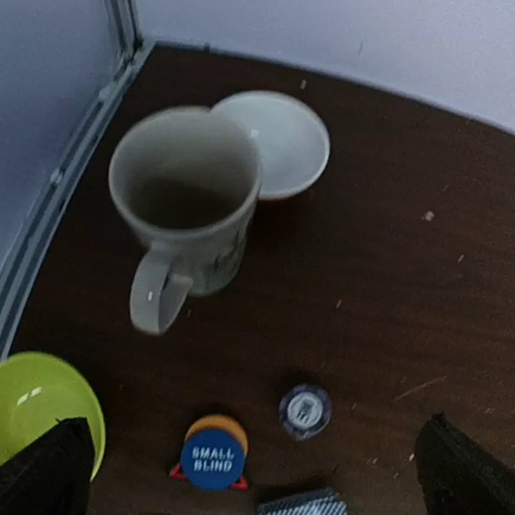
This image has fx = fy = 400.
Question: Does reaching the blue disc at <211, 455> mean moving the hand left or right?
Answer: Left

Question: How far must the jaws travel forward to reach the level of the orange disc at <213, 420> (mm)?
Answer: 137 mm

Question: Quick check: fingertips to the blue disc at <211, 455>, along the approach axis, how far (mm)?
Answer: 114 mm

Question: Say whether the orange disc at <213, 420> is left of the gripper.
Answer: Yep

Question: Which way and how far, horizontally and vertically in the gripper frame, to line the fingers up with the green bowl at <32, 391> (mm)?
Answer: Left 182 mm and down 141 mm

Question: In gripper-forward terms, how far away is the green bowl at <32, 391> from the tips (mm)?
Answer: 135 mm

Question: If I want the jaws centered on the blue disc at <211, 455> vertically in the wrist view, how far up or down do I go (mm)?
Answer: Down 171 mm

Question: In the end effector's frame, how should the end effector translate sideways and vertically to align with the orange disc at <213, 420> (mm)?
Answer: Left 32 mm and down 157 mm

